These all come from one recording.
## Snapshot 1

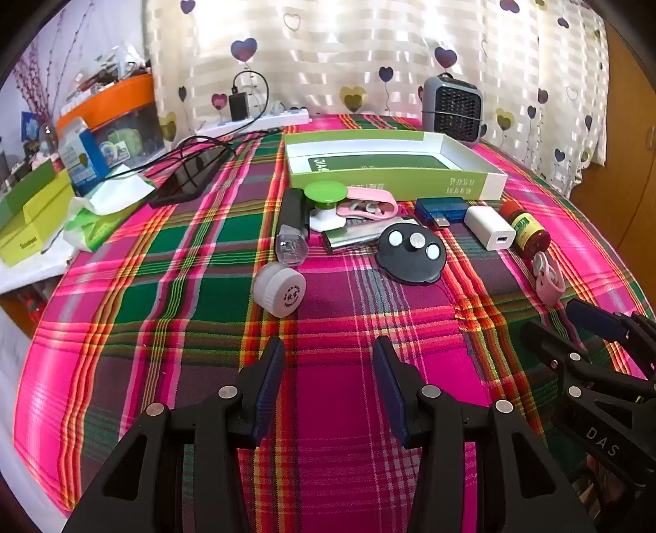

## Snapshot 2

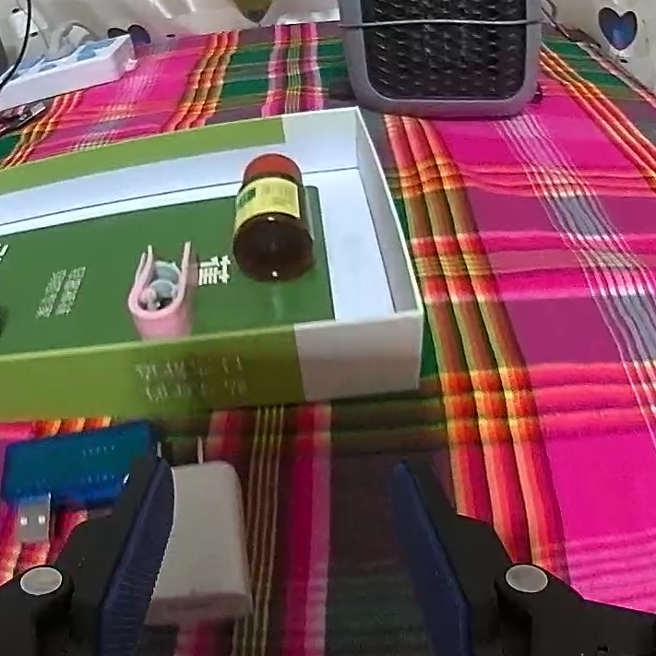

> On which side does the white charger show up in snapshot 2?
Left.
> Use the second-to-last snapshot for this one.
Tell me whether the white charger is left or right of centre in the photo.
Right.
